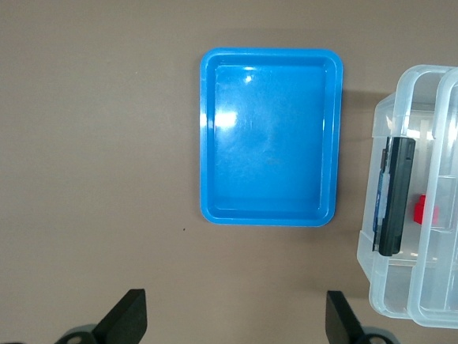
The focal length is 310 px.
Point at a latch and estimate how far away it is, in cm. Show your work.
Location: (395, 198)
Edges: (383, 255), (400, 137)
Size in pixels = √((400 − 383)² + (255 − 137)²) = 119 px
True size ≈ 17.8 cm
Depth = focal length × true size ÷ size in pixels = 310 × 17.8 ÷ 119 = 46.4 cm
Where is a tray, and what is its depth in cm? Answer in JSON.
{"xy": [208, 143], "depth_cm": 58.5}
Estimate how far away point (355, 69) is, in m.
0.58
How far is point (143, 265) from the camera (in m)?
0.65
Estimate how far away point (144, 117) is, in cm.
60.5
